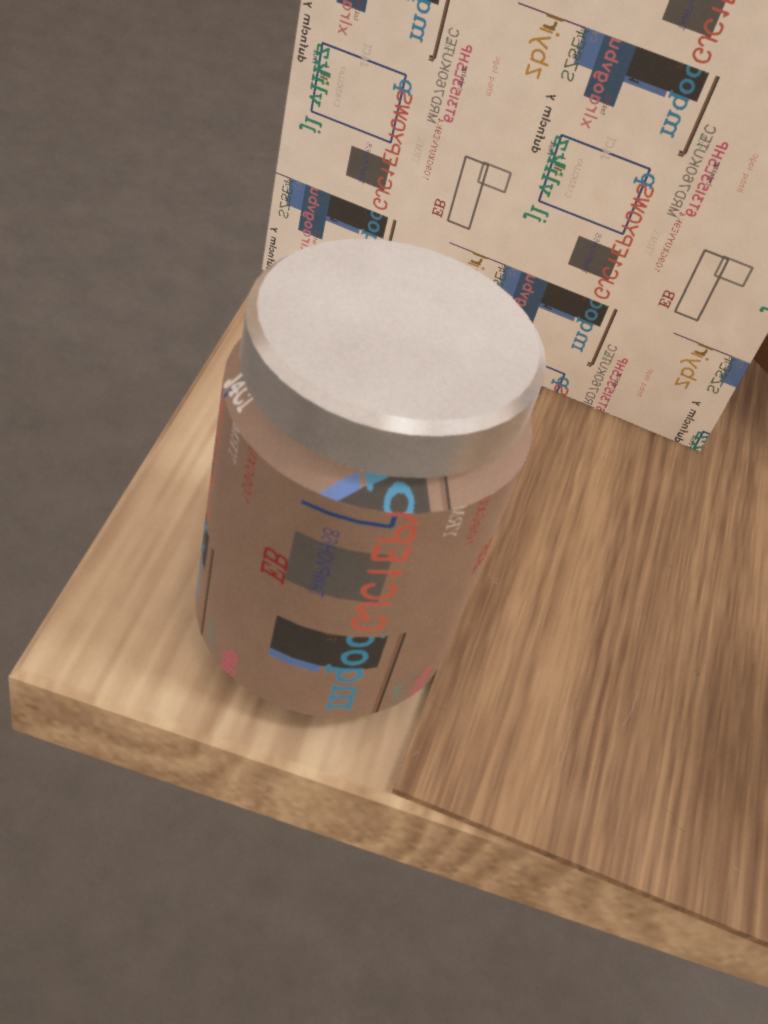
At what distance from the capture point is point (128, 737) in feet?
0.88

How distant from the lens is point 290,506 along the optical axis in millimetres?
214

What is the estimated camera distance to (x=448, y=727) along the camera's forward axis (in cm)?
27.2

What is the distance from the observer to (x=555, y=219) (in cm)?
33.4

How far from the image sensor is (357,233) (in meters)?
0.36

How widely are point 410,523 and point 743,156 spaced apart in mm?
165

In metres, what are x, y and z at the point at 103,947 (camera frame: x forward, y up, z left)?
(1.068, -0.427, 0.275)

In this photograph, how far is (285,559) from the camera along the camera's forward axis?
224mm

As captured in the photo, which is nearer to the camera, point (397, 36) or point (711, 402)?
point (397, 36)

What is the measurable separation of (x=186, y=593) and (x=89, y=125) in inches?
80.05

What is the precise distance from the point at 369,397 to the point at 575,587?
0.444 ft

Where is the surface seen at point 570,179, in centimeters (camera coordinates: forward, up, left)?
(32.4, 9.9, -5.6)

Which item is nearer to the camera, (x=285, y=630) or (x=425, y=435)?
(x=425, y=435)

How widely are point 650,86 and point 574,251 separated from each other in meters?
0.06

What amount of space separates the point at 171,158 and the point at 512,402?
6.651 ft

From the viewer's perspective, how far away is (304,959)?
43.29 inches

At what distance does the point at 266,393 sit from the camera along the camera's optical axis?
0.677 ft

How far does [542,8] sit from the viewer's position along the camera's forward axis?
0.30 metres

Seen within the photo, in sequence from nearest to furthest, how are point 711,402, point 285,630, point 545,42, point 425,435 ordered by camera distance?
point 425,435 < point 285,630 < point 545,42 < point 711,402

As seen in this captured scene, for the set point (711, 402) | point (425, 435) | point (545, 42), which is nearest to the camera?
point (425, 435)

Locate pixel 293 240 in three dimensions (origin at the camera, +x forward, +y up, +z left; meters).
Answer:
(0.375, 0.093, 0.031)

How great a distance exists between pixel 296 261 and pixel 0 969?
1007 mm

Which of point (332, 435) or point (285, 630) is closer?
point (332, 435)
